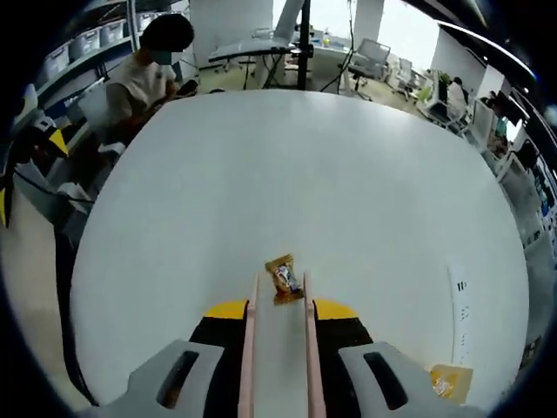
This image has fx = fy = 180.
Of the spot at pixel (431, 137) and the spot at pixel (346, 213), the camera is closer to the spot at pixel (346, 213).
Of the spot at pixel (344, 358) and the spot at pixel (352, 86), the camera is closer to the spot at pixel (344, 358).
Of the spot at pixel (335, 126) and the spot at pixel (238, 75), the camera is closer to the spot at pixel (335, 126).
